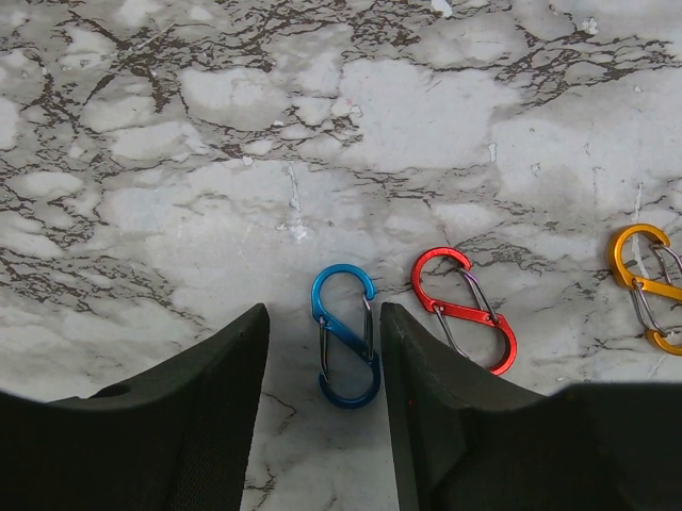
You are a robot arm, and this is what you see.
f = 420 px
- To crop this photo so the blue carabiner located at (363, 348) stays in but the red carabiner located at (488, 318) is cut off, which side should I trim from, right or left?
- right
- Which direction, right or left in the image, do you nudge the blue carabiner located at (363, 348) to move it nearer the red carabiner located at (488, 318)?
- right
